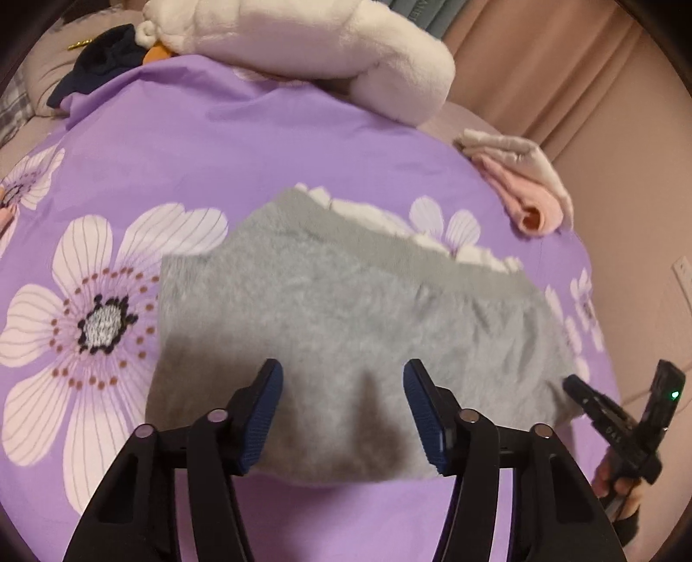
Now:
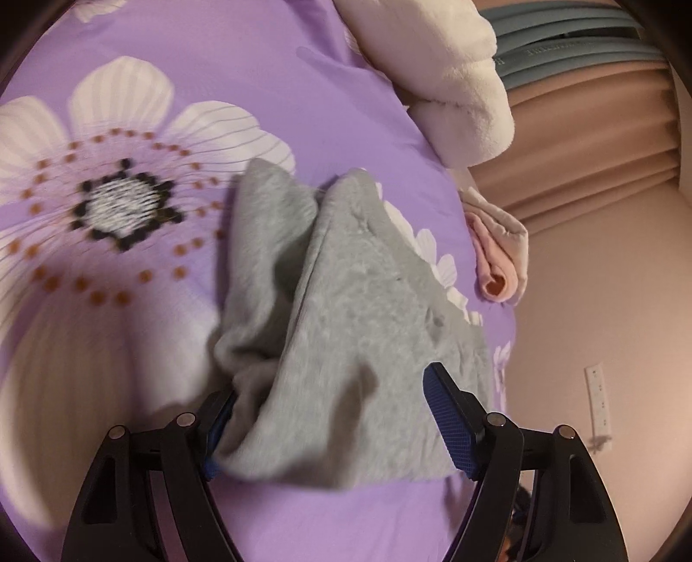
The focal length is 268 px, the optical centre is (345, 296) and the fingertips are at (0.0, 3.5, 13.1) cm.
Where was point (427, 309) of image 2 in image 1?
[418, 286]
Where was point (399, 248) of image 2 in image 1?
[360, 239]
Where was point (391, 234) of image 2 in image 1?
[344, 230]
